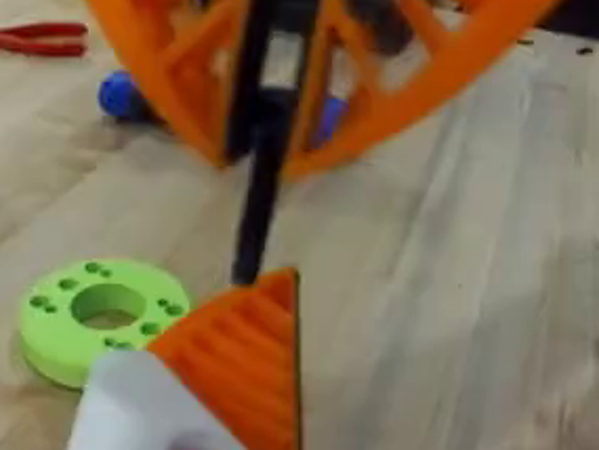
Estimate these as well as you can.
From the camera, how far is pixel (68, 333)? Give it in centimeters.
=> 37.4 centimeters
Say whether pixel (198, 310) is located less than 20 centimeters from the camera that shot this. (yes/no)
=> yes
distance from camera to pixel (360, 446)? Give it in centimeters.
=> 35.9 centimeters
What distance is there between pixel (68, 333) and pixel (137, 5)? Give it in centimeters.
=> 28.3 centimeters
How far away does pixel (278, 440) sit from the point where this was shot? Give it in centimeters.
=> 11.6 centimeters
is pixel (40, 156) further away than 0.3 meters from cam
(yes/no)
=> yes
